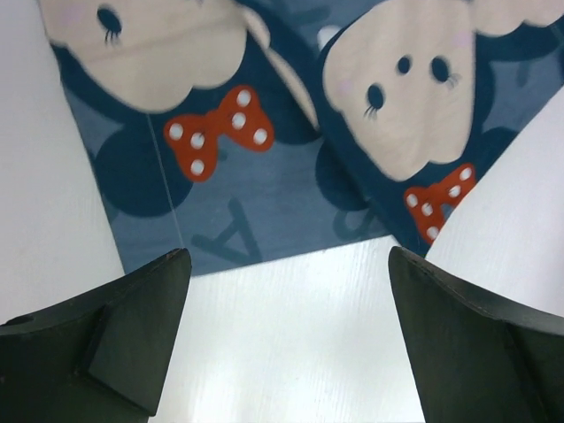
Who's farther from the camera here, the surface at column 297, row 109 or the surface at column 406, row 303?
=> The surface at column 297, row 109.
how far the surface at column 297, row 109 from the surface at column 288, row 203
Roughly is fine.
=> Approximately 74 mm.
I'd like to know the distance between the surface at column 73, row 144 and the surface at column 75, row 397. Roughly is fine.
=> Approximately 224 mm.
What is the range offset of the surface at column 380, row 17 behind the surface at column 75, row 397? Roughly is fine.
=> Approximately 183 mm.
